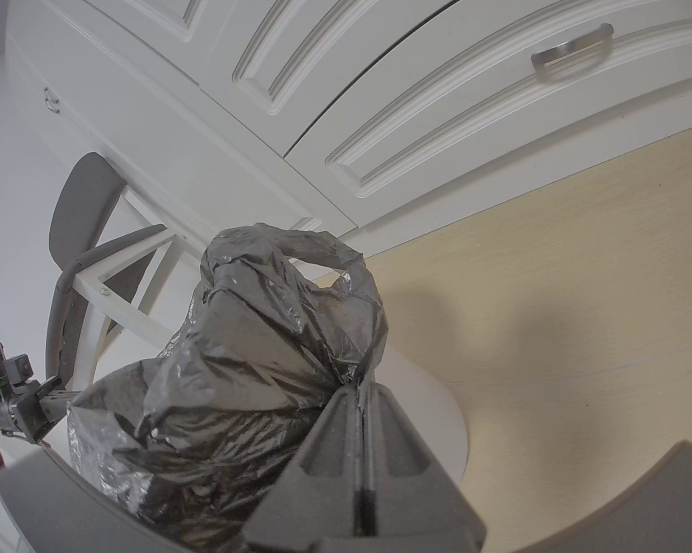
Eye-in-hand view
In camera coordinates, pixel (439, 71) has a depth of 185 millimeters.
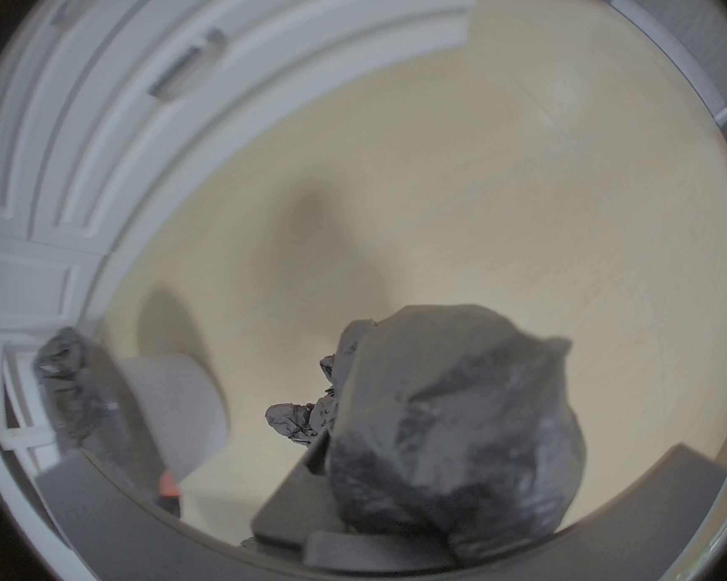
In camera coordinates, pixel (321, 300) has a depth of 251 millimeters.
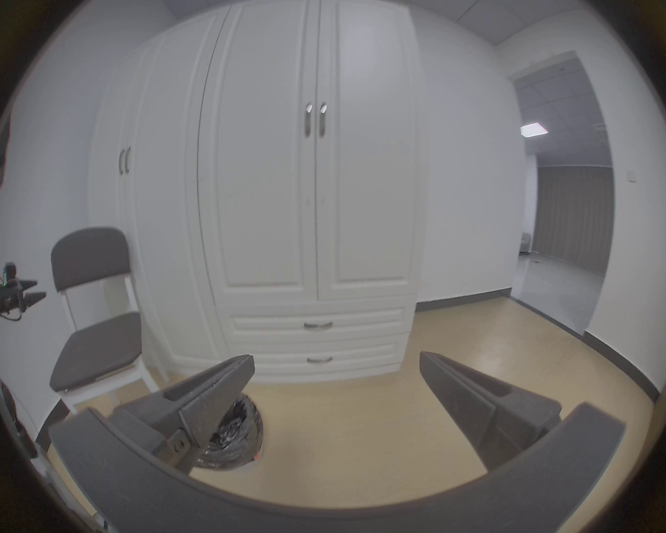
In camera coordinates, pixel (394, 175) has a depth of 538 millimeters.
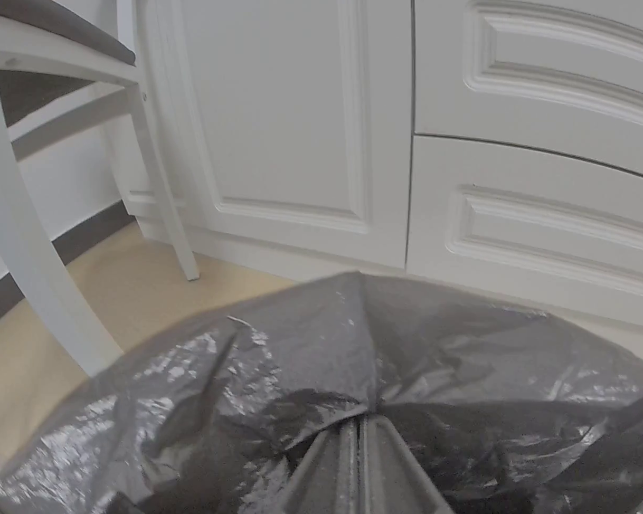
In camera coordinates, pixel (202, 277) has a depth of 561 millimeters.
